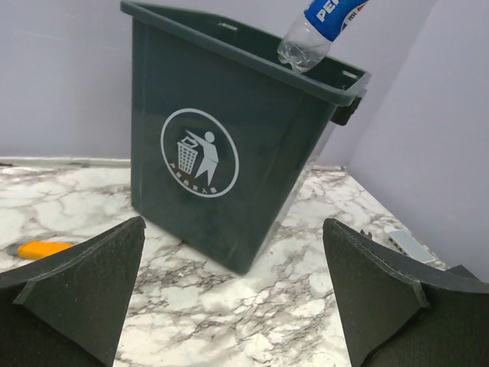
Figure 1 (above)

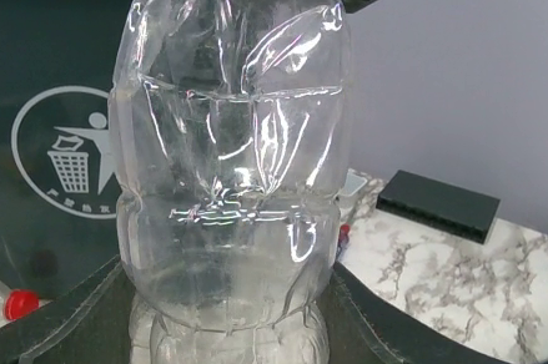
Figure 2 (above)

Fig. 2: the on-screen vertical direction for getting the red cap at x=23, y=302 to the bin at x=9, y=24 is up
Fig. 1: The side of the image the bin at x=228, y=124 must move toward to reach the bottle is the right.
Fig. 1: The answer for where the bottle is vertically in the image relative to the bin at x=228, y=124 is up.
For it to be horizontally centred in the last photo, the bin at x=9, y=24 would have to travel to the right.
